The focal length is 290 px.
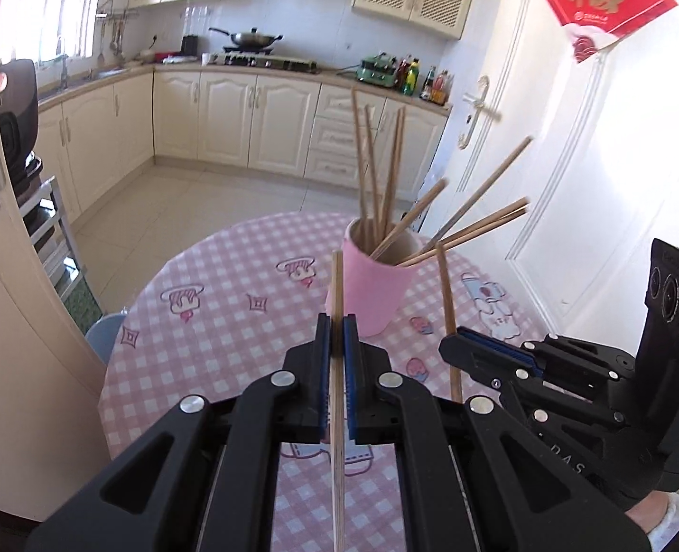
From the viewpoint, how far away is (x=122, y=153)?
4.500 feet

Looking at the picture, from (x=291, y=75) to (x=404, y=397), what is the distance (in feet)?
6.00

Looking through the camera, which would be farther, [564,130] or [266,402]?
[564,130]

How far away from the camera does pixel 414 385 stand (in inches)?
3.06

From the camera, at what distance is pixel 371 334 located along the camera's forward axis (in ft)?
1.07

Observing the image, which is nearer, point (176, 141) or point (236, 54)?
point (236, 54)

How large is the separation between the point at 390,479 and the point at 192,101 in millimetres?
2103

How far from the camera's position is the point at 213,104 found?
1.53m

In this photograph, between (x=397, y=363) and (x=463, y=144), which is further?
(x=463, y=144)

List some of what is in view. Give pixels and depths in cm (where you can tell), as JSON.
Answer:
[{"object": "curved cream wall", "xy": [13, 337]}, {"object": "pink cup", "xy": [376, 285], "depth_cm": 26.6}, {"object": "pink checked cloth", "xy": [221, 327], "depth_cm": 29.0}, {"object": "light blue stool", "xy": [103, 334], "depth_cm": 65.5}, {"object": "white door", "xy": [549, 171], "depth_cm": 46.4}, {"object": "wooden chopstick", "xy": [338, 289], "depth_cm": 14.1}]

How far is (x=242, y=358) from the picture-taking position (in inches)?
10.68

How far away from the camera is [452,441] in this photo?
0.07 metres

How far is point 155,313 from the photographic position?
0.28 meters

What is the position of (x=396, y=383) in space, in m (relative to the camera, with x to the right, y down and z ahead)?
(0.016, 0.031, 0.079)

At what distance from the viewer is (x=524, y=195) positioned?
548 millimetres

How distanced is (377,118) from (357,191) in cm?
52.7

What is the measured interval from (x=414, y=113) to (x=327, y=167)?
0.68m

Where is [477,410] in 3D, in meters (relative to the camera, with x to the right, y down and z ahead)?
(0.036, 0.036, 0.065)
